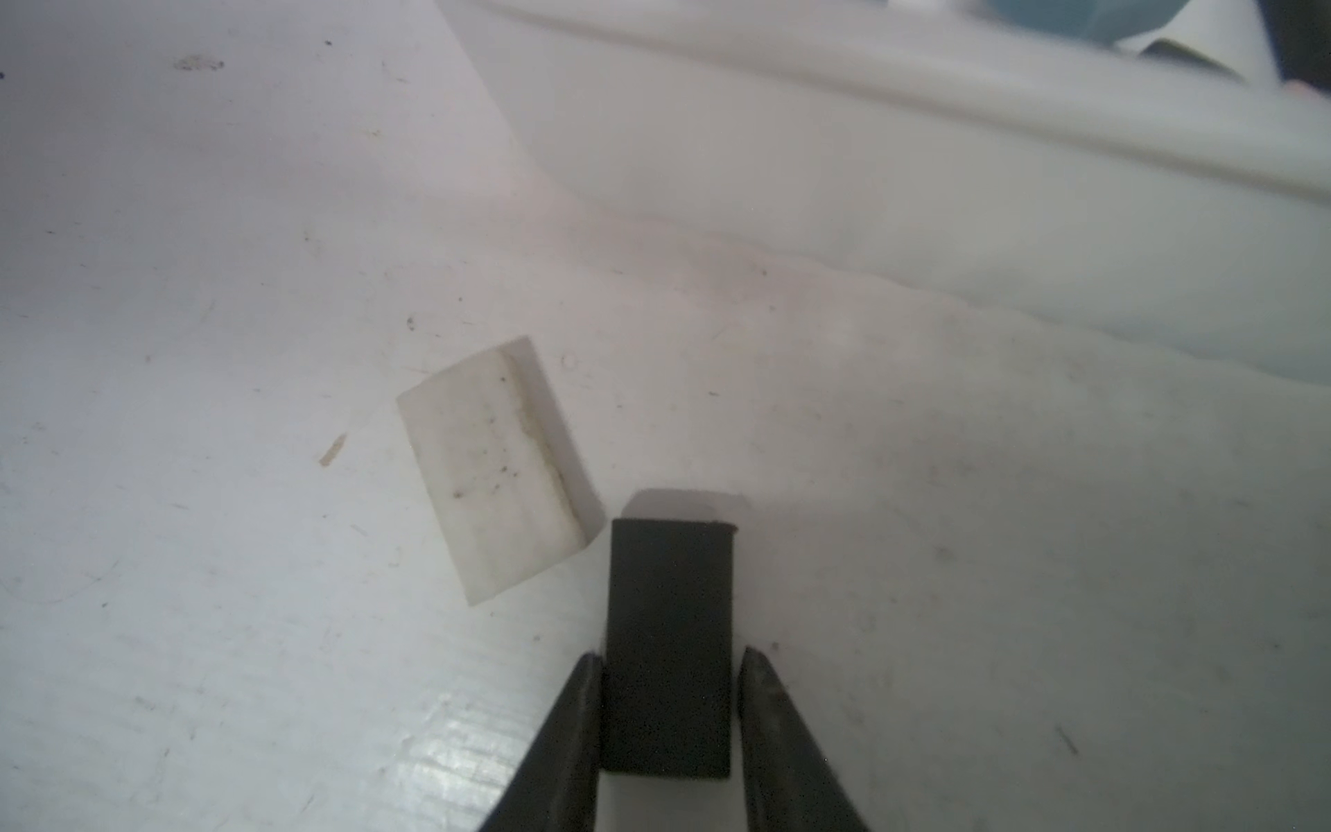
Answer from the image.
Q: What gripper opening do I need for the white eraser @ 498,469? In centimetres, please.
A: 2.6 cm
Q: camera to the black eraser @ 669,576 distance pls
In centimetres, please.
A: 9.2 cm
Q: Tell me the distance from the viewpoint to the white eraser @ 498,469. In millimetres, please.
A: 95 mm
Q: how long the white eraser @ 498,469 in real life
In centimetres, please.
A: 4.4 cm
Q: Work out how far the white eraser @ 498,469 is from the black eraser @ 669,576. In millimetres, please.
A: 40 mm
